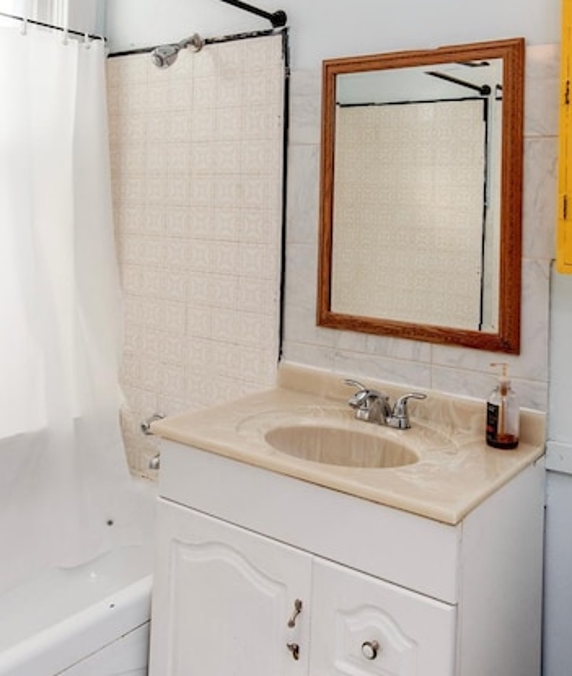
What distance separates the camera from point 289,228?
2.14m

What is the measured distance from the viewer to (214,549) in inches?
67.3

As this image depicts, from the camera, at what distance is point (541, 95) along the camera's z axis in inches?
68.1

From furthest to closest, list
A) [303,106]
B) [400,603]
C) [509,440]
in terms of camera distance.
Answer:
[303,106] → [509,440] → [400,603]

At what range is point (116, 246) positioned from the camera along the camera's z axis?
2.50 m

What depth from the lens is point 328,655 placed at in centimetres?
154

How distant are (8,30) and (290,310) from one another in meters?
1.08

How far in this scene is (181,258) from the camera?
236cm

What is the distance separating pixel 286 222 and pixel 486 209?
0.58 m

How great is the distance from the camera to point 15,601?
2.17 metres

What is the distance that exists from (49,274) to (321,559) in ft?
3.78

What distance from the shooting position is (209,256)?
230 centimetres

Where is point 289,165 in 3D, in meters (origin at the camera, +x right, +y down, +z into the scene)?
(0.01, -0.49, 2.13)

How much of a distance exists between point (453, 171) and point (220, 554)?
1.05 metres

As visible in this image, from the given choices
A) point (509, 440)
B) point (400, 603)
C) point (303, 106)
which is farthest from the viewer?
point (303, 106)

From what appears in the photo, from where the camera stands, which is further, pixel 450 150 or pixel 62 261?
pixel 62 261

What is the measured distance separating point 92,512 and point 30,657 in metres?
0.77

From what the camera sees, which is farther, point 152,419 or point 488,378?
point 152,419

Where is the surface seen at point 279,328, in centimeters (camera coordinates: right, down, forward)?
(-2, -3, 218)

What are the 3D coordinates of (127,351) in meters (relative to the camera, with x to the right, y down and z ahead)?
(-0.54, 0.04, 2.53)

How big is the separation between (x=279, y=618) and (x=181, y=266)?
3.80ft

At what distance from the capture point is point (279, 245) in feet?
7.08

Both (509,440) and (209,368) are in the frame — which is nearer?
(509,440)
